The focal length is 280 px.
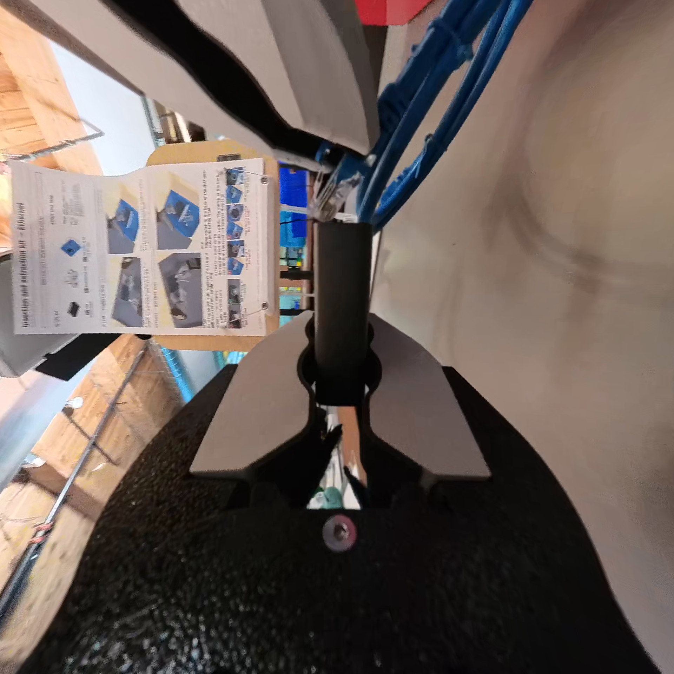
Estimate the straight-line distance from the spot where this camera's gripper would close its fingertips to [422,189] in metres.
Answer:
0.201

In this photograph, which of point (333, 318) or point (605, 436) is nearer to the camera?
point (333, 318)

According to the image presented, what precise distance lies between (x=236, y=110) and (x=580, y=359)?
6.02 inches

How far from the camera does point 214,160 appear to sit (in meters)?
0.457

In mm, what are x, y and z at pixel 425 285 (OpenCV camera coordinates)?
(83, -48, 263)

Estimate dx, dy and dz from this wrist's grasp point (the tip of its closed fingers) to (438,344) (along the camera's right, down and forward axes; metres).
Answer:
(0.085, 0.016, 0.095)

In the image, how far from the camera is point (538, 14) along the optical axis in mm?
141

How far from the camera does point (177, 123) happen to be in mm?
3520

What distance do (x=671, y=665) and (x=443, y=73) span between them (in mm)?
194

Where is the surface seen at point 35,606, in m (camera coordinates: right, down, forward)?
(-3.060, 2.736, 2.868)

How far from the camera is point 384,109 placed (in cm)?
7.8

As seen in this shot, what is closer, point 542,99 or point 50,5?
point 50,5

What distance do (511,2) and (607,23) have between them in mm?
58

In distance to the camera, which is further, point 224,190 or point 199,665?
point 224,190

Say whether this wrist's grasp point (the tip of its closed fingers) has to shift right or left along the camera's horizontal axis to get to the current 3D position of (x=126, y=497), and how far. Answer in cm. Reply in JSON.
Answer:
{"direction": "left", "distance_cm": 4.4}

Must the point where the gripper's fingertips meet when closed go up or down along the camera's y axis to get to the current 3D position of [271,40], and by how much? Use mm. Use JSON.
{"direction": "up", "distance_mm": 45}

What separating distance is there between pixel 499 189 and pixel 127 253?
0.587m

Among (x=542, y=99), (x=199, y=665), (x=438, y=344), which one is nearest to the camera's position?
(x=199, y=665)

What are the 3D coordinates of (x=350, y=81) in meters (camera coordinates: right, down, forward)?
(0.003, -0.054, 0.060)

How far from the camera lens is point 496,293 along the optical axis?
0.170m

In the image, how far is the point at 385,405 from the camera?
3.13 inches

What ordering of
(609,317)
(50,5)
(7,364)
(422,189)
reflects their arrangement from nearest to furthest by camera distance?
1. (50,5)
2. (609,317)
3. (422,189)
4. (7,364)

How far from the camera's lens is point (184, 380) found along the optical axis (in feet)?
16.061

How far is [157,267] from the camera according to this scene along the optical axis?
1.591ft

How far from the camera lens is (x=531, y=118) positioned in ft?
0.476

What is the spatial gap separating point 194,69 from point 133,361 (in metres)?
5.264
